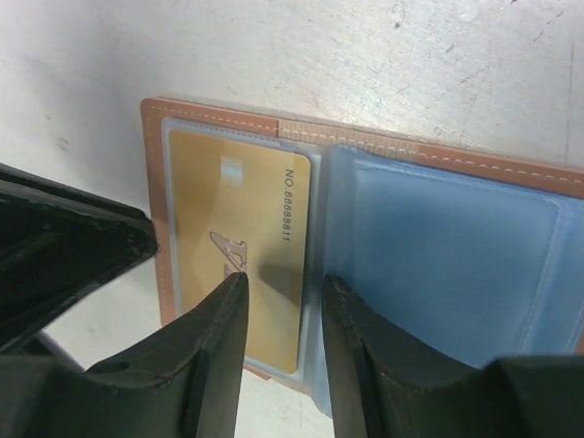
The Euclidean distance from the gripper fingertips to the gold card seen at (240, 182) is 36mm.
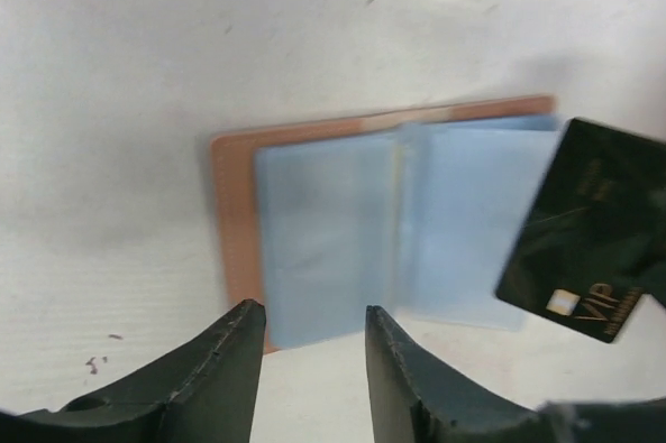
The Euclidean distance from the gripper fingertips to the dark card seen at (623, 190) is 128mm.
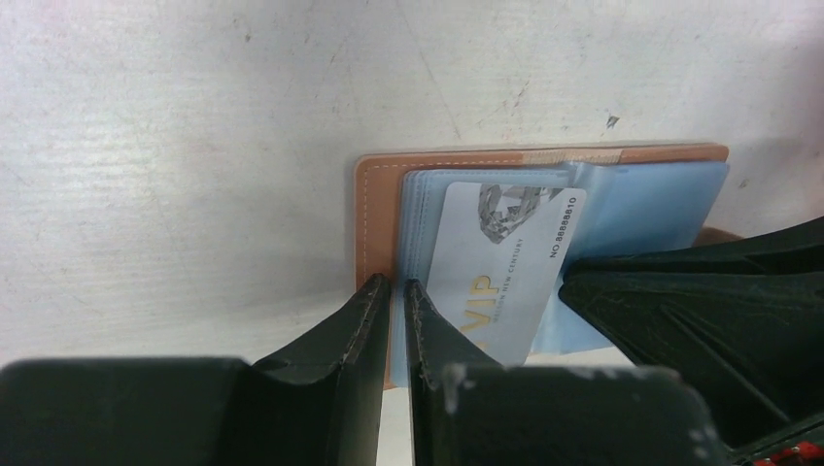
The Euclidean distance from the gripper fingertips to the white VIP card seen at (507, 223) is 46mm.
